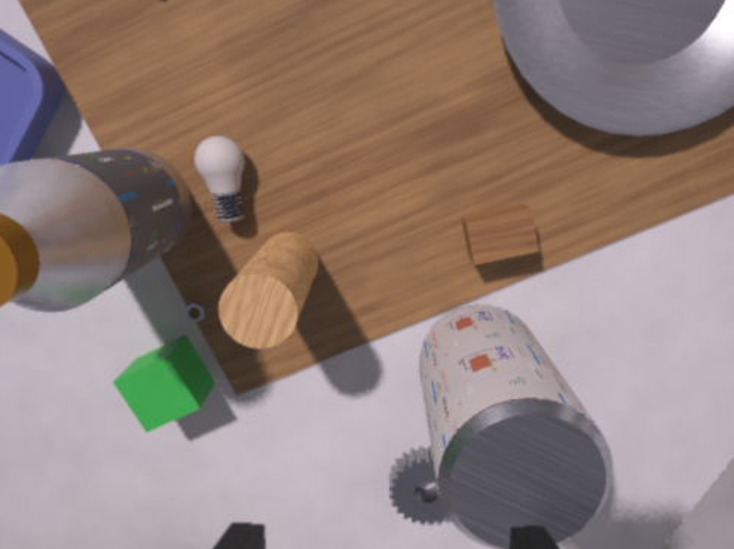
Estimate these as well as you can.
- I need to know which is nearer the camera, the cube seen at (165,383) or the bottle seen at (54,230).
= bottle
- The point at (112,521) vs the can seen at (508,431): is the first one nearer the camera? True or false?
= false
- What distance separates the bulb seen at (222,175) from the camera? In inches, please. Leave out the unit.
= 11.6
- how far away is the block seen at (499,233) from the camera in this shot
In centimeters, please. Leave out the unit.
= 29.8
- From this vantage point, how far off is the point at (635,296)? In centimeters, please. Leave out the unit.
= 33.0
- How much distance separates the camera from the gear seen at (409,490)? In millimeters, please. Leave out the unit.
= 346
